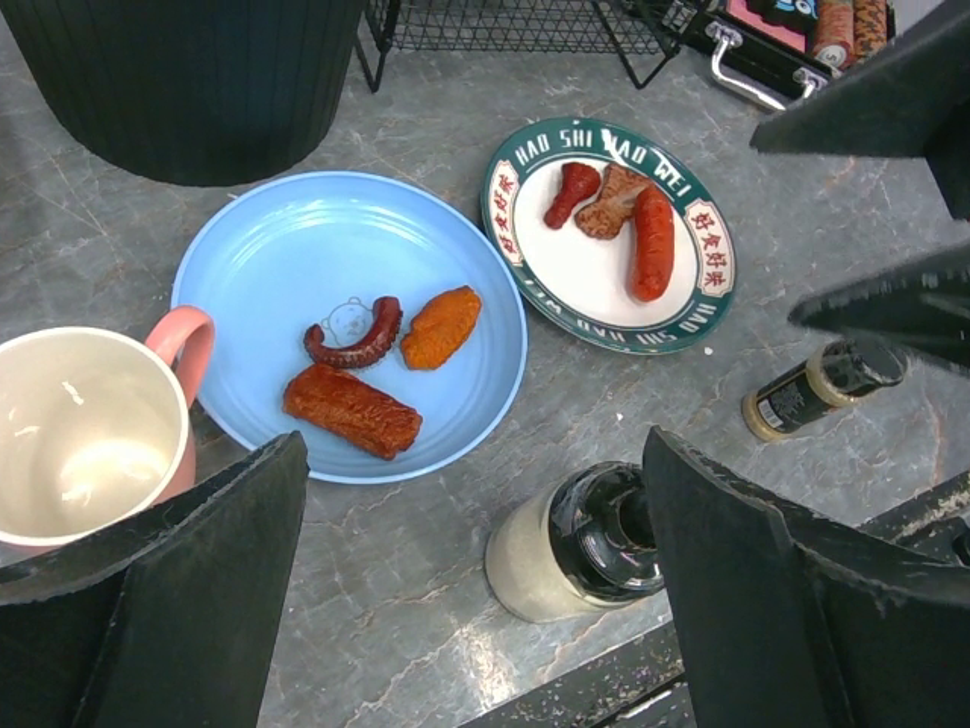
**Question:** Should someone who says the pink-handled mug appears right of the gripper in the wrist camera view be corrected?
A: yes
B: no
**Answer:** A

**Question:** Is the pink-handled mug in the direction the gripper goes when it moves left in the camera image?
A: yes
B: no
**Answer:** A

